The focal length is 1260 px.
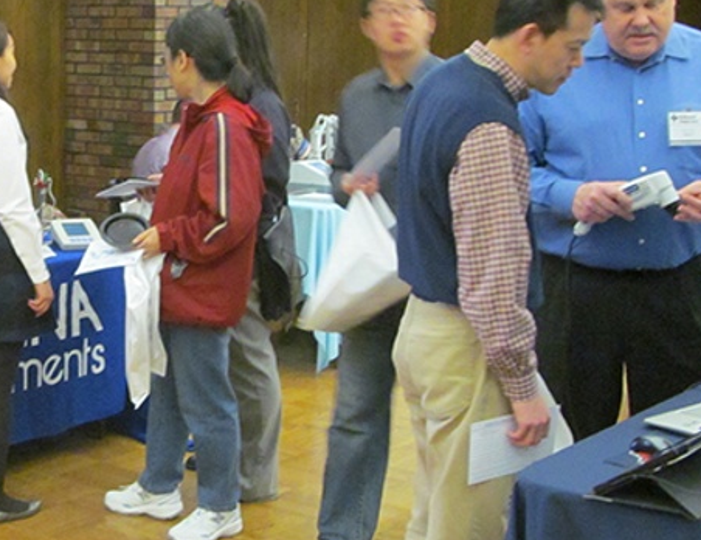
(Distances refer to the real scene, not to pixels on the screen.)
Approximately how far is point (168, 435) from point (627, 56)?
173cm

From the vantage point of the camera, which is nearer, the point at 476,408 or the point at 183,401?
the point at 476,408

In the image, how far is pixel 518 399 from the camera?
86.3 inches

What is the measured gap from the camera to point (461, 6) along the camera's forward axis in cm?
963

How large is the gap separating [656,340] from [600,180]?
37cm

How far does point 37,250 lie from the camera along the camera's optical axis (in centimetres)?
359

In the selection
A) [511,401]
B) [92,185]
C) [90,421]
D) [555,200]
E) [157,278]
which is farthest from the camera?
[92,185]

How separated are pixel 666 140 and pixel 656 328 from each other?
404mm

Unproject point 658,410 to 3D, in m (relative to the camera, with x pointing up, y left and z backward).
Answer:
(-0.24, -0.52, -2.15)

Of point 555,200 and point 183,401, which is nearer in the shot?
point 555,200

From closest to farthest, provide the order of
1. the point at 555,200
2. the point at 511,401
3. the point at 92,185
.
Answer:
the point at 511,401 < the point at 555,200 < the point at 92,185

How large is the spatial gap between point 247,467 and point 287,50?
4.67 metres

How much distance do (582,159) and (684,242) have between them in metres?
0.28

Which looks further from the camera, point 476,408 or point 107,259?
point 107,259

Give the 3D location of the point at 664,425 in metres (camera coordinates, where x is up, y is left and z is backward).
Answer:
(-0.24, -0.49, -1.97)

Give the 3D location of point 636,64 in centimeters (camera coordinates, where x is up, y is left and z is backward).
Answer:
(45, -62, -276)

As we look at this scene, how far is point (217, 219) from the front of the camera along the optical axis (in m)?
3.28

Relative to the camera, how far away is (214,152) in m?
3.25

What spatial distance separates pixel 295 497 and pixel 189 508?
336mm

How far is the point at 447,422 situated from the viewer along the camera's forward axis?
2270 mm

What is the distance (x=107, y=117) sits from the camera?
20.4 ft

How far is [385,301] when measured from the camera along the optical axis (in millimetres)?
2670

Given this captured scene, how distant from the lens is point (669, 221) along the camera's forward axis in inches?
105
